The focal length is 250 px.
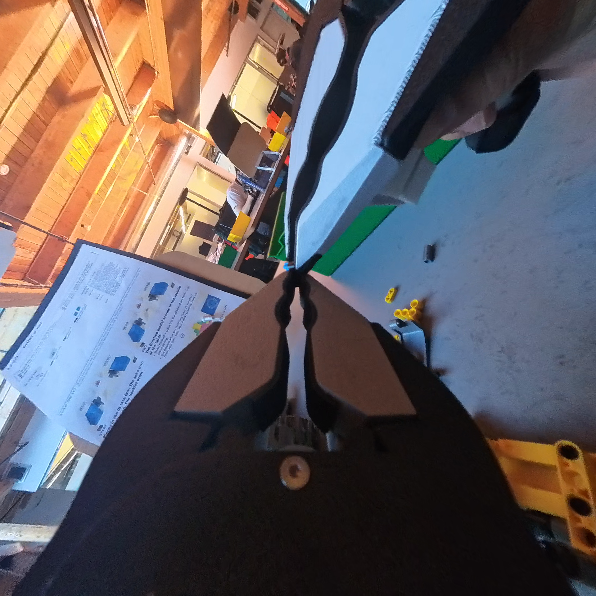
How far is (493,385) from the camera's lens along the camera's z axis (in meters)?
0.146

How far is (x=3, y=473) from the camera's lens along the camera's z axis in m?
4.661

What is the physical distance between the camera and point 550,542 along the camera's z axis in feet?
0.240

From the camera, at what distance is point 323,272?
0.390 meters

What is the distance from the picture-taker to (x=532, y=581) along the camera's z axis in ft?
0.132

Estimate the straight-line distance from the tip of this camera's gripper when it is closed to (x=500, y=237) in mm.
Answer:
149

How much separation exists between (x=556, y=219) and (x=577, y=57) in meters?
0.087

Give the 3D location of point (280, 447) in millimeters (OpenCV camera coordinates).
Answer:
(-16, 137, 229)

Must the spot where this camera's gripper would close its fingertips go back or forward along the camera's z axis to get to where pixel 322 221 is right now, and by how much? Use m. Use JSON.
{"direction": "back", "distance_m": 0.043}

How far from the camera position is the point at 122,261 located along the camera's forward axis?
464mm

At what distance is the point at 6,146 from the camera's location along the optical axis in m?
2.949

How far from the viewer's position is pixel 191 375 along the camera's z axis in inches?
2.92

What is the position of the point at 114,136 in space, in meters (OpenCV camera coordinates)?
(-3.459, -3.043, 4.719)

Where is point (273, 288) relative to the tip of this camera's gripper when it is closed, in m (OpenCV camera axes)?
(-0.011, 0.011, -0.038)

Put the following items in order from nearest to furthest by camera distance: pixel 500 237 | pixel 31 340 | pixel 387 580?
pixel 387 580
pixel 500 237
pixel 31 340

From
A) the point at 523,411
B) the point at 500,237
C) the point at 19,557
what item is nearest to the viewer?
the point at 523,411

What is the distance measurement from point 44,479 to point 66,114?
6368mm

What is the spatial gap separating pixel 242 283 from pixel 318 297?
1.111 ft

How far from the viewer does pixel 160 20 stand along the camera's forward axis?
3936mm

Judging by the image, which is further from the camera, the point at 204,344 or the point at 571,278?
the point at 571,278

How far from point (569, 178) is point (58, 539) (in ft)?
0.866

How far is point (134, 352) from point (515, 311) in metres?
0.478

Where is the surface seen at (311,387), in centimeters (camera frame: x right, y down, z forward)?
(0.4, 2.6, 7.3)

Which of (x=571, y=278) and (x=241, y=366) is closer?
(x=241, y=366)

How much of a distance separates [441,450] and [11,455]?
302.74 inches

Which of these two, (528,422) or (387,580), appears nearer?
(387,580)

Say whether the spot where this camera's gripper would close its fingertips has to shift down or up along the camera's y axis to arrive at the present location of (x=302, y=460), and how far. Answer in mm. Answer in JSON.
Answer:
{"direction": "down", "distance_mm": 49}
